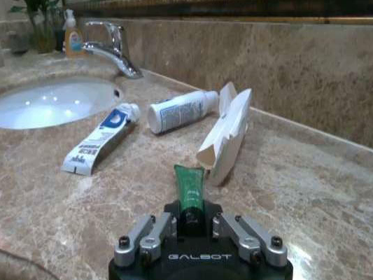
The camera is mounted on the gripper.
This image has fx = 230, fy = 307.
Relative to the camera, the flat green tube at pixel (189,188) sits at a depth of 0.20m.
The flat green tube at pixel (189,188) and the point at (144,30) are 0.61m apart.
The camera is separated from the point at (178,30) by 0.60m.
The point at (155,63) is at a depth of 0.71m.
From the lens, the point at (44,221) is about 0.23m away.
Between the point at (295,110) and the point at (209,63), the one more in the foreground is the point at (295,110).
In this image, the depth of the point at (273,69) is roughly 0.41m.
